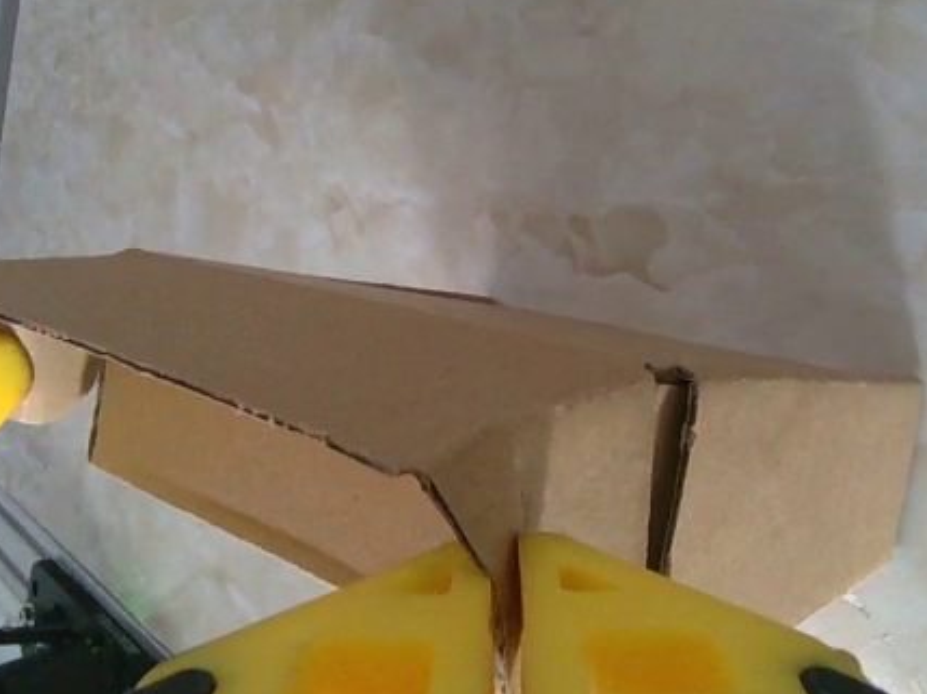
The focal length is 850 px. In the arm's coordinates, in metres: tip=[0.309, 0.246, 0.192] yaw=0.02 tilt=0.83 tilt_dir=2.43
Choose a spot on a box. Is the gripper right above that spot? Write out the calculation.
Box: at (346, 422)
Going straight down, the gripper lands at: (687, 508)
Error right in the picture ≈ -0.014 m
Error up in the picture ≈ 0.017 m
Picture right, in the arm's axes = (cos(yaw), sin(yaw)) = (cos(0.02), sin(0.02)) = (1.000, 0.020)
Picture up, in the arm's axes = (-sin(yaw), cos(yaw)) = (-0.020, 1.000)
Move = error right × picture right + error up × picture up = -0.014 × (1.000, 0.020) + 0.017 × (-0.020, 1.000) = (-0.014, 0.017) m
Target = tip + move = (0.309, 0.246) + (-0.014, 0.017) = (0.295, 0.263) m
Distance to move = √((-0.014)² + 0.017²) = 0.022 m
Lined up (within 0.02 m)? 0.022 ≥ 0.02, so no
